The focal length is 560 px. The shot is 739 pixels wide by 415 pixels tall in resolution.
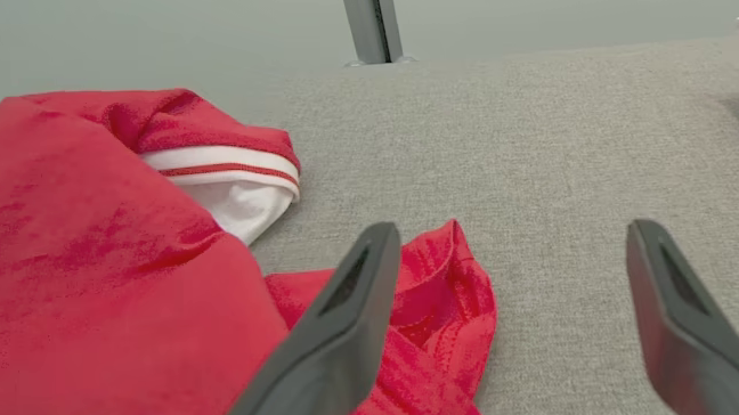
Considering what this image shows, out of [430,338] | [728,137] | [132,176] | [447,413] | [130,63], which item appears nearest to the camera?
[447,413]

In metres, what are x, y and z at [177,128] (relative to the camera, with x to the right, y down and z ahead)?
(-0.083, -0.035, 0.275)

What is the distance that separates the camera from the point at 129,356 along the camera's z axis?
196mm

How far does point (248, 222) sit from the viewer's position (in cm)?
27.5

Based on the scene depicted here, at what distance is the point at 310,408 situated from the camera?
0.075 meters

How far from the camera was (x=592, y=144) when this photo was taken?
292mm

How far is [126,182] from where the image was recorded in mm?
233

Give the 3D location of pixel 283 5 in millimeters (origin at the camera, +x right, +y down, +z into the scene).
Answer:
(-114, -273, 801)

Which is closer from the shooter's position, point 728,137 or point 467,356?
point 467,356

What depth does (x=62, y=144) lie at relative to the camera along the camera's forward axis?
0.242 meters

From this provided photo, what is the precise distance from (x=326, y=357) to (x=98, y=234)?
171mm

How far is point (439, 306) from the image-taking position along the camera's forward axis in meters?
0.205

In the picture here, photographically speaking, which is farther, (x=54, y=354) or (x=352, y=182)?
(x=352, y=182)

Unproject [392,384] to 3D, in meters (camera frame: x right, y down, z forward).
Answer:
(0.007, 0.052, 0.169)

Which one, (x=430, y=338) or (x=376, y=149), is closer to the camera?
(x=430, y=338)

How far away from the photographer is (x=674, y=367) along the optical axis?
0.239 ft

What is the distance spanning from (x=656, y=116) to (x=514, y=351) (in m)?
0.187

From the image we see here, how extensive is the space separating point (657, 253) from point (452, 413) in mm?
96

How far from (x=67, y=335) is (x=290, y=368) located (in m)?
0.165

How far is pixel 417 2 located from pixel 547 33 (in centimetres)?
18.5

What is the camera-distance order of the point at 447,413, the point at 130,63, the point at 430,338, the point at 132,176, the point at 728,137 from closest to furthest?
the point at 447,413, the point at 430,338, the point at 132,176, the point at 728,137, the point at 130,63

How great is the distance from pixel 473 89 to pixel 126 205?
23.1 cm

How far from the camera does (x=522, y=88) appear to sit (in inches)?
14.60
